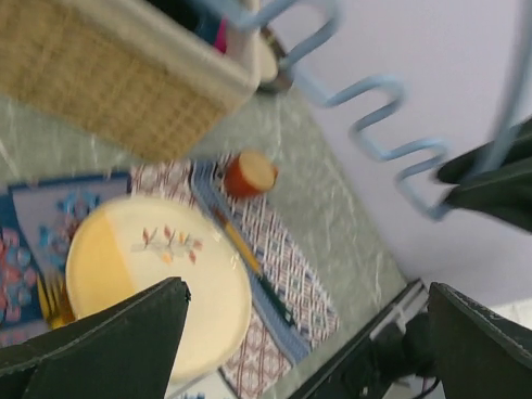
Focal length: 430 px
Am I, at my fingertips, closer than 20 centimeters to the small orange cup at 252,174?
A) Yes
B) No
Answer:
B
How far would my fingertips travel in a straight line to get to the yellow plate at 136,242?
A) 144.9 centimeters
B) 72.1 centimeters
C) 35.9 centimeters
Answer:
C
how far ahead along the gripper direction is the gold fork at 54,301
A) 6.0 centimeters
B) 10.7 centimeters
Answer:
B
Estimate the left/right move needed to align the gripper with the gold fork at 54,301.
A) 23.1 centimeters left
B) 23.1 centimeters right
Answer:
A
